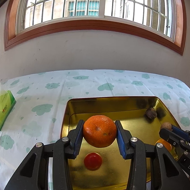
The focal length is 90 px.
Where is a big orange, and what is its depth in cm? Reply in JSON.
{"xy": [99, 130], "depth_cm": 9.3}
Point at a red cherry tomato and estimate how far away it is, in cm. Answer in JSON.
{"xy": [93, 160], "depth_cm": 11.3}
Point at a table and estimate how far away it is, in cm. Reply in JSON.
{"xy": [84, 82], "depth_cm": 34.7}
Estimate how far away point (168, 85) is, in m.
0.403
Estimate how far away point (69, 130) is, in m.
0.180
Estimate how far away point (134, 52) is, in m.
0.516
